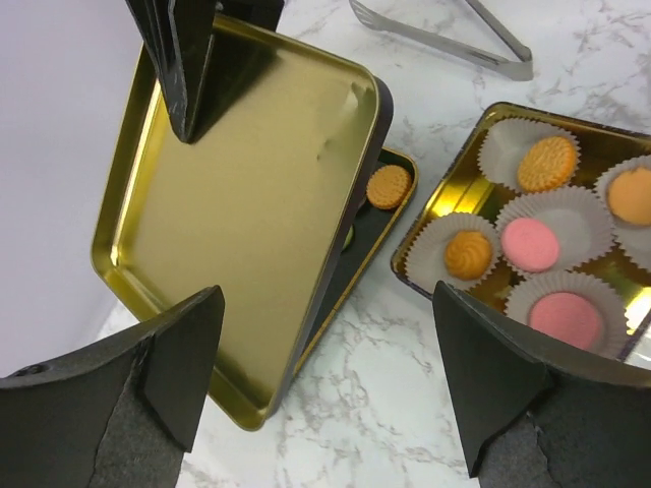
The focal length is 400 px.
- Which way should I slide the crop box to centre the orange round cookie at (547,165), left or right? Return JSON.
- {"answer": "right"}
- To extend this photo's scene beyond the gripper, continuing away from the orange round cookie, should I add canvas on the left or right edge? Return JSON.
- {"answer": "left"}
